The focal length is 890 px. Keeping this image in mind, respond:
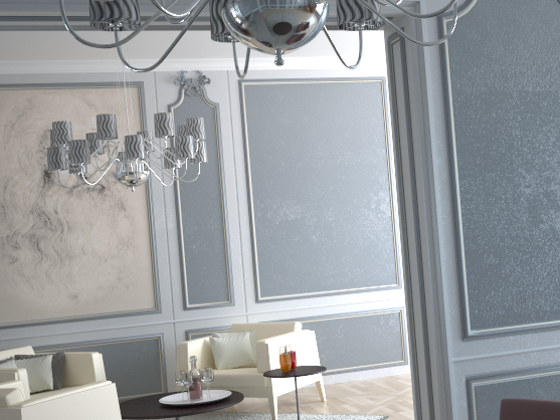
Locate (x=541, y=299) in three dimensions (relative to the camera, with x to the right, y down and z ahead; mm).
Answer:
(1183, 407, 3947)

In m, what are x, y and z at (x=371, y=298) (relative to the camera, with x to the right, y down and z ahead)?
(0.78, 0.76, 7.59)

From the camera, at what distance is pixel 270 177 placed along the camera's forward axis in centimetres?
743

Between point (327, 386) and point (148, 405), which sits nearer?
point (148, 405)

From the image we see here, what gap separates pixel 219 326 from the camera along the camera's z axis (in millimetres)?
7267

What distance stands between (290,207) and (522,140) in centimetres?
365

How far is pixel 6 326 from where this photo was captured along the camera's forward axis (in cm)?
688

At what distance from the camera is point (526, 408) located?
2.99 m

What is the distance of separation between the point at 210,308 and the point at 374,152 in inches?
76.0

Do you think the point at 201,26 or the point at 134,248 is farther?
the point at 134,248

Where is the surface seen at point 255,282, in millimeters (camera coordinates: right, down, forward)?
(-194, 599, 7348)

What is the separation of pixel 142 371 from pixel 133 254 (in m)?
0.92

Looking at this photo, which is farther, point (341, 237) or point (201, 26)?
point (341, 237)

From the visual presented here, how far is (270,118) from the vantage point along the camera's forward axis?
24.5 ft

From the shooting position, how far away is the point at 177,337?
23.6 ft

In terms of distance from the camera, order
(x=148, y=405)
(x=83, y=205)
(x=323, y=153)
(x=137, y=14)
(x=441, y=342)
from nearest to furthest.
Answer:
(x=137, y=14) < (x=441, y=342) < (x=148, y=405) < (x=83, y=205) < (x=323, y=153)

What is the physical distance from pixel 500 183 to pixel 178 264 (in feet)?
12.4

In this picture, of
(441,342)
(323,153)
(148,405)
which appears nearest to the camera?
(441,342)

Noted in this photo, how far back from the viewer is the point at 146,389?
23.3 ft

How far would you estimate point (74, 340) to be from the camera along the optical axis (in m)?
7.00

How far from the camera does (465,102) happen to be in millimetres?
3906

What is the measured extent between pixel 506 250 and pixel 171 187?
3.82 metres

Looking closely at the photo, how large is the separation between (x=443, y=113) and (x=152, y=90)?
150 inches
